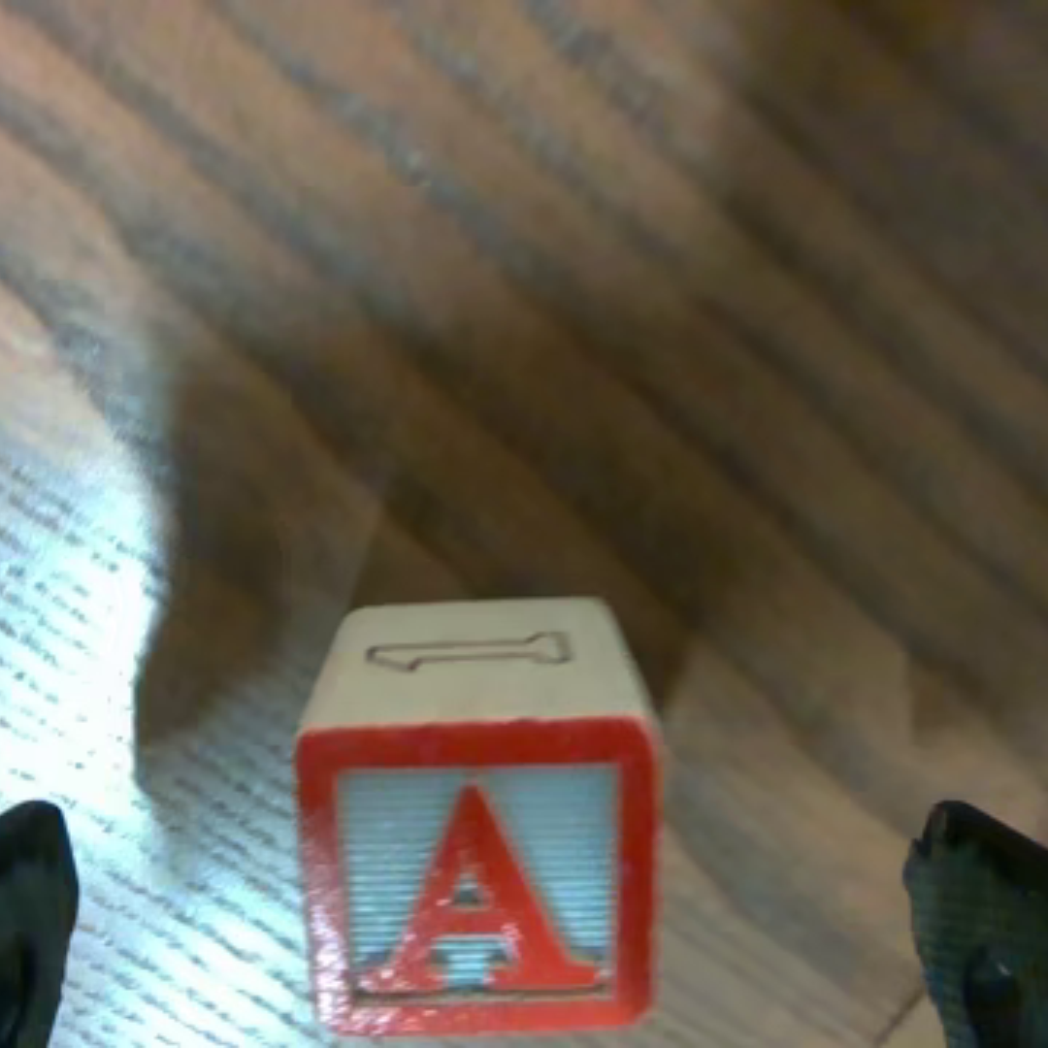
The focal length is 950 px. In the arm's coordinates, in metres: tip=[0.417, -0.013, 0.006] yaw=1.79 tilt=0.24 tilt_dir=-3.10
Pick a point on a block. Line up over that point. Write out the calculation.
Block: pixel (481, 726)
Where the gripper would land: (475, 859)
Offset right in the image ~ 0.000 m
Offset up in the image ~ 0.022 m
Image right, in the arm's axes = (cos(yaw), sin(yaw)) = (cos(1.79), sin(1.79)) = (-0.217, 0.976)
Image up, in the arm's axes = (-sin(yaw), cos(yaw)) = (-0.976, -0.217)
Move = offset right * image right + offset up * image up = 0.000 * (-0.217, 0.976) + 0.022 * (-0.976, -0.217) = (-0.021, -0.005) m
New position = tip + move = (0.417, -0.013) + (-0.021, -0.005) = (0.396, -0.018) m
Distance to move = sqrt((-0.021)**2 + (-0.005)**2) = 0.022 m
Lined up before moving (within 0.02 m)? 0.022 >= 0.02, so no
